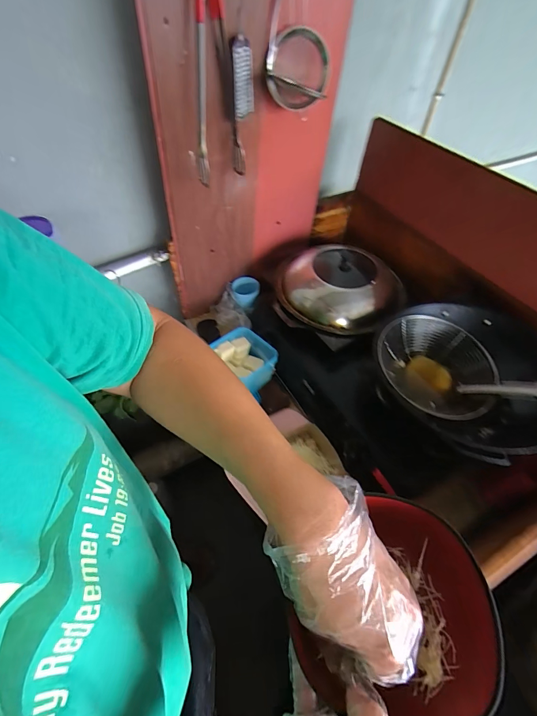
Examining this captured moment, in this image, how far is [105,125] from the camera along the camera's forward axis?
68.6 centimetres

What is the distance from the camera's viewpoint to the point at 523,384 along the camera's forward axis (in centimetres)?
62.9

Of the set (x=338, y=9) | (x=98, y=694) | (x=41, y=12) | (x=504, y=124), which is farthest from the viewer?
(x=504, y=124)

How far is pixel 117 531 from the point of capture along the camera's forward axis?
0.879 feet

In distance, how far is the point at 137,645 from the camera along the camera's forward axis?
0.840 feet

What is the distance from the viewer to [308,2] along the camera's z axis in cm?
56.3

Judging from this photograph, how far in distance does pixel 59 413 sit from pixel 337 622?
237 mm

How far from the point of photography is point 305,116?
67.1 centimetres

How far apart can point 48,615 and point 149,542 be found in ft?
0.347

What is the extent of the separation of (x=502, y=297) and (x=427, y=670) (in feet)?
2.349

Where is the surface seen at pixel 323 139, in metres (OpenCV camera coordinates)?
(0.116, -0.469, 0.715)

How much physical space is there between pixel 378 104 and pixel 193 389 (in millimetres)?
1097

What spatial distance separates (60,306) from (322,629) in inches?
11.77

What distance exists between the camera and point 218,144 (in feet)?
2.281

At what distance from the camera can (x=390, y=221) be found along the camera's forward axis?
0.892 meters

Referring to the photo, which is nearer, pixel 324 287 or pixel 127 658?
pixel 127 658

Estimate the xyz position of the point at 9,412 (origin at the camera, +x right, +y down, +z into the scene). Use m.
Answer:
(-0.158, 0.033, 0.201)

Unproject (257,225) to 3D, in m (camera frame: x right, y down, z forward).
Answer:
(-0.032, -0.355, 0.891)

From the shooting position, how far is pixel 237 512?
1.343 metres

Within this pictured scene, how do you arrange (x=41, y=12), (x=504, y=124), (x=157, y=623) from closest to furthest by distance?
1. (x=157, y=623)
2. (x=41, y=12)
3. (x=504, y=124)

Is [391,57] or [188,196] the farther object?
[391,57]

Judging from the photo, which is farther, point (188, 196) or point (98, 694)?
point (188, 196)

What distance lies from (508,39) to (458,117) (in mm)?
235
